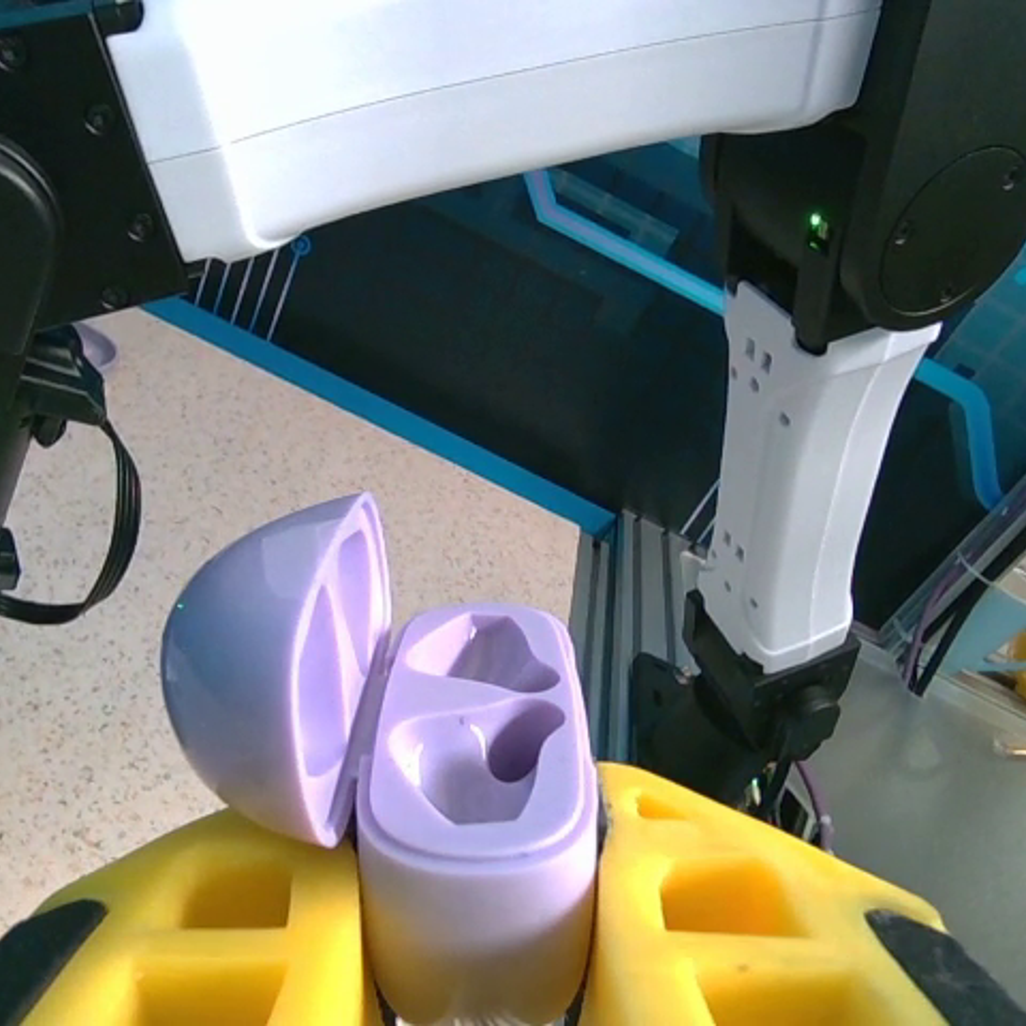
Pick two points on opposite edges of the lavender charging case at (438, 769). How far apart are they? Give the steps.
Actual size: about 4.5 cm
Endpoints: (245, 537), (586, 948)
Size in the image = sqrt((586 - 245)^2 + (948 - 537)^2) = 534 px
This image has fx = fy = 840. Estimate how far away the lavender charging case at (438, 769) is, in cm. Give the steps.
Depth = focal length * actual size / size in the image = 840 * 4.5 / 534 = 7.1 cm
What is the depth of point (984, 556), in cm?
71.6
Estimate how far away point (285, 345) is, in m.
0.771
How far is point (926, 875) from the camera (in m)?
0.549
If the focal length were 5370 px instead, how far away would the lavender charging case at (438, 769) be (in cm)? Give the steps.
Depth = focal length * actual size / size in the image = 5370 * 4.5 / 534 = 45.3 cm
